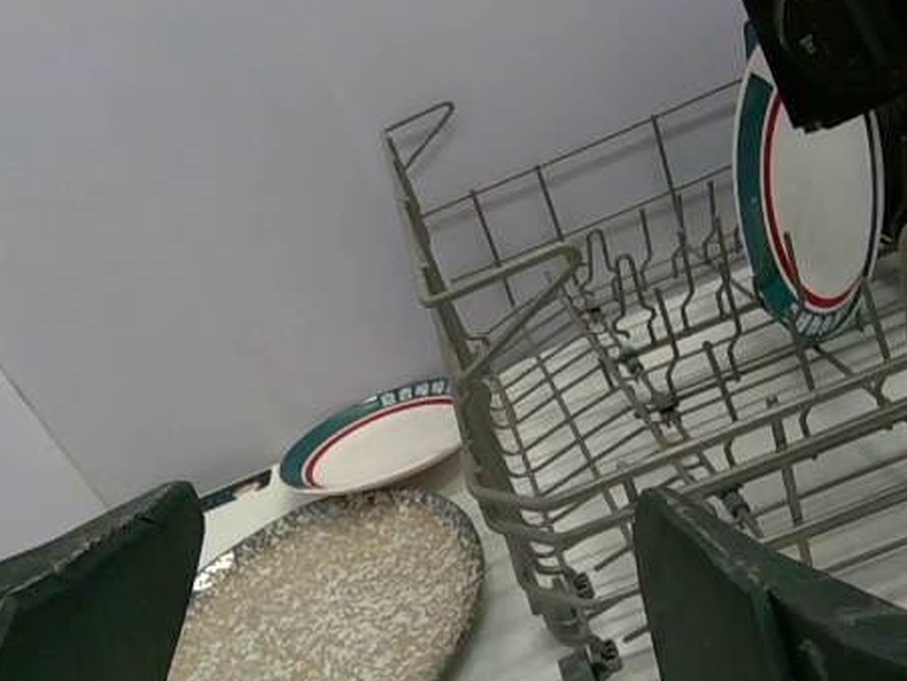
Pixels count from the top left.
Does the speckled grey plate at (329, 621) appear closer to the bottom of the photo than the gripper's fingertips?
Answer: Yes
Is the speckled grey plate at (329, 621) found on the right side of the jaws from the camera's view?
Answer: No
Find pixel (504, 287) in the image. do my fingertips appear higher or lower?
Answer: Lower
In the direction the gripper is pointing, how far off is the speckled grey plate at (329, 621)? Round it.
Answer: Around 15 centimetres
